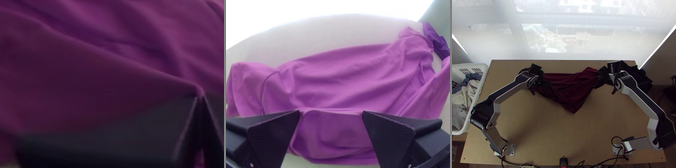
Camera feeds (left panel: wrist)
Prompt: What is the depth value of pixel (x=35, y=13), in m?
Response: 0.279 metres

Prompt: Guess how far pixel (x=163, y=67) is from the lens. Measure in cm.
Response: 22.6 centimetres

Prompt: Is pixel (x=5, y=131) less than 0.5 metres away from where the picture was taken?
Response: Yes

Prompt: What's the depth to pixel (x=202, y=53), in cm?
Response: 22.0 centimetres

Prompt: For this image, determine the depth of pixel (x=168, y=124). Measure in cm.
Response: 6.5 centimetres

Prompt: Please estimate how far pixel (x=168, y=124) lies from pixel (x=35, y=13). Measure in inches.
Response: 9.9 inches

